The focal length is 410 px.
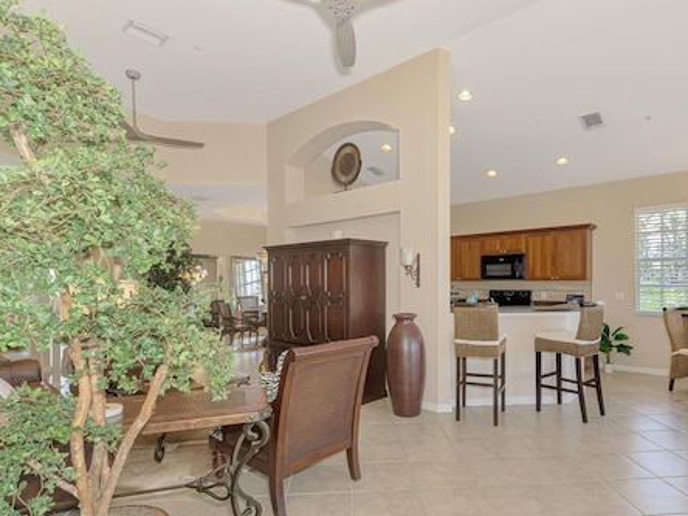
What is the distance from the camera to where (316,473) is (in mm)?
2826

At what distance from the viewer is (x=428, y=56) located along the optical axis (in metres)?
4.36

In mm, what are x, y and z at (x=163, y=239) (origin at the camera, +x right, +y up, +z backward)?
(-530, 50, -1273)

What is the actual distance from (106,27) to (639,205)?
23.5 ft

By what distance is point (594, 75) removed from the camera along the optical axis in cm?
450

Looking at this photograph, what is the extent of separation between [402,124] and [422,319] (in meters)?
2.17

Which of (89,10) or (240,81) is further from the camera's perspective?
(240,81)

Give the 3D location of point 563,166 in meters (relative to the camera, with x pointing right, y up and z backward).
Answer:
(3.52, 1.44, -6.27)

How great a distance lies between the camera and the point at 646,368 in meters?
5.69

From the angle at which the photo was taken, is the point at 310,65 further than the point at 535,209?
No

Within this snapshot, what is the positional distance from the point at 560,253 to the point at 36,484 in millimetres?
7105

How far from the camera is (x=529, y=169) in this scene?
659 cm

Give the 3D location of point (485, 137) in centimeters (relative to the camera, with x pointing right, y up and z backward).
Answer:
(215, 179, -602)

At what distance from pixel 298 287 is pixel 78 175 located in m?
3.93

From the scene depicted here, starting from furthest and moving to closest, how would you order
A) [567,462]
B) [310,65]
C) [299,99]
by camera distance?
[299,99]
[310,65]
[567,462]

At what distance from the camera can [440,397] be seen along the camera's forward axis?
13.4 ft

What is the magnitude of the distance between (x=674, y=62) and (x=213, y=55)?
4.85 metres

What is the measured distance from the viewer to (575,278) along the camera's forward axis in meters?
6.47

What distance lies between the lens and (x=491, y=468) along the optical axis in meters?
2.76

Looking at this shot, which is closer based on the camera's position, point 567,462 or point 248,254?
point 567,462

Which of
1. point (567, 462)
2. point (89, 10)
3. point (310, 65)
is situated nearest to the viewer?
point (567, 462)

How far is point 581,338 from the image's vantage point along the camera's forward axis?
3.68m

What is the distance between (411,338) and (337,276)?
1098 millimetres
